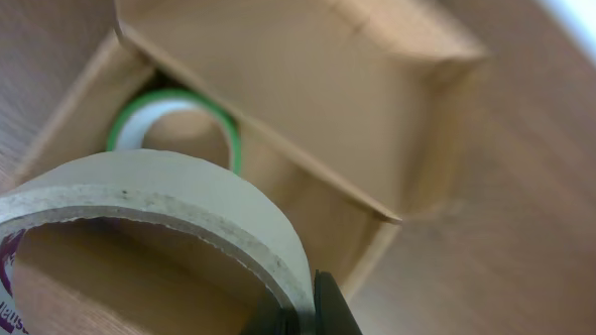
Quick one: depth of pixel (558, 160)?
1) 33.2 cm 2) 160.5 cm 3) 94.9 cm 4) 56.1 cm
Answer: 1
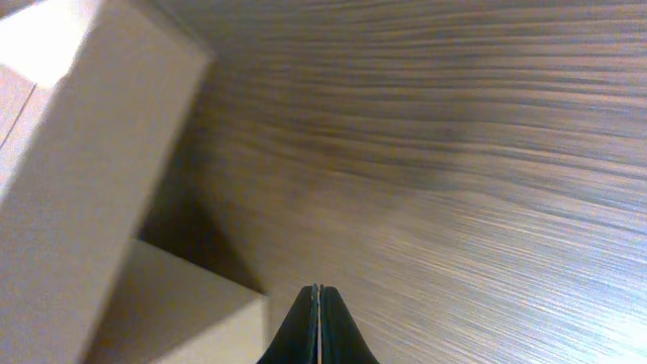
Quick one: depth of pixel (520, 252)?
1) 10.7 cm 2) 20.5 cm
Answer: 1
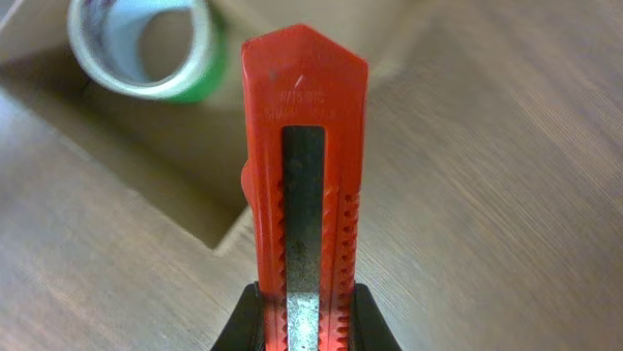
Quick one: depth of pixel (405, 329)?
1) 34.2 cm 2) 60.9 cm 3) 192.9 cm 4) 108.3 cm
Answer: 1
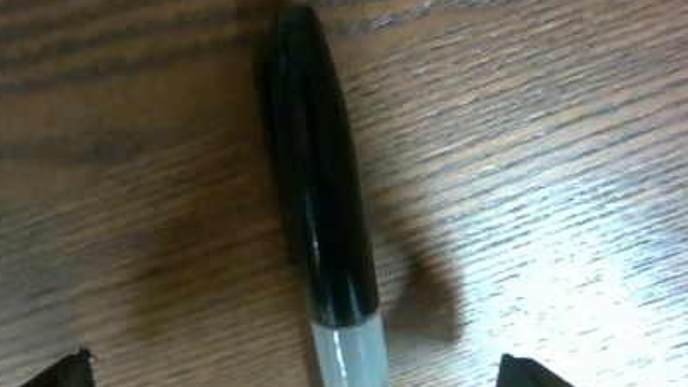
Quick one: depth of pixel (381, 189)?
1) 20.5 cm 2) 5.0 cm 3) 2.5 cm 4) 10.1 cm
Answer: 4
